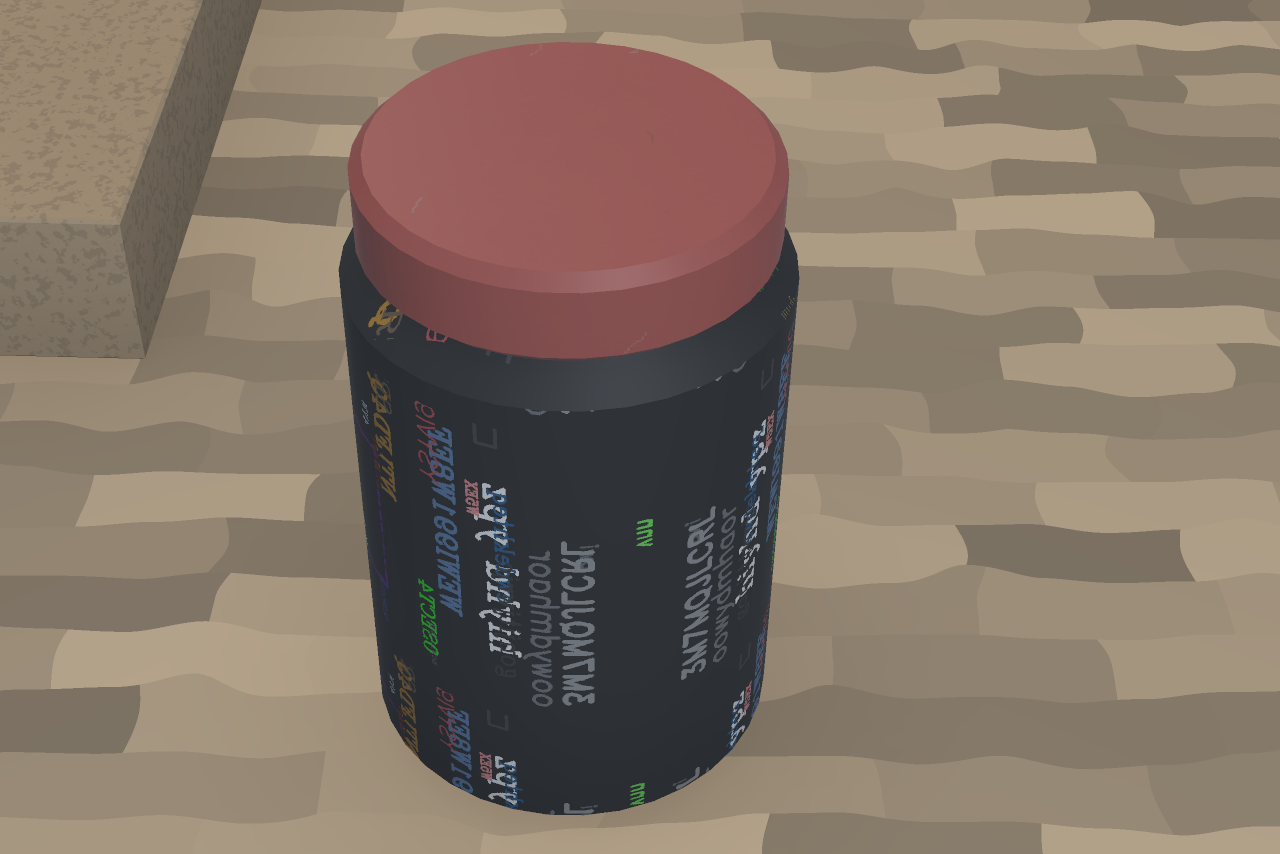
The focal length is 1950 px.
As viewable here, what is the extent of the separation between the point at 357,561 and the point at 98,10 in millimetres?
166

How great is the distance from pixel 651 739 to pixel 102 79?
213mm

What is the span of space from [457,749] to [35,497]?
0.118 metres

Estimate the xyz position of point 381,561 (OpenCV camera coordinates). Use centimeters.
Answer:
(-4.1, 2.1, 30.8)

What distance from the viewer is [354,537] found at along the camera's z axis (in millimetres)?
379

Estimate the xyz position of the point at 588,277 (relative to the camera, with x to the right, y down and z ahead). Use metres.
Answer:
(-0.007, -0.020, 0.255)

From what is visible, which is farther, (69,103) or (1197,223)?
(1197,223)

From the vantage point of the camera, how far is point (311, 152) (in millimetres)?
480

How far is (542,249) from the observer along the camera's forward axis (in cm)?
25.9

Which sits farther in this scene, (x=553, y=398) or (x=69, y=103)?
(x=69, y=103)

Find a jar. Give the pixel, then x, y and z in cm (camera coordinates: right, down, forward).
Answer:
[570,416], at (-0.9, -0.1, 26.5)

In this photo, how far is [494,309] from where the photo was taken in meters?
0.258

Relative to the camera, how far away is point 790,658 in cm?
35.8

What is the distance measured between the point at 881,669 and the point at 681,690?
0.195ft

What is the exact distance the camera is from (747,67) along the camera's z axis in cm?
51.4

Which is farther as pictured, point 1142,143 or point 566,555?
point 1142,143

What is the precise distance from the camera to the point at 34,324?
412 millimetres

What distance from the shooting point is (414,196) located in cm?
26.7
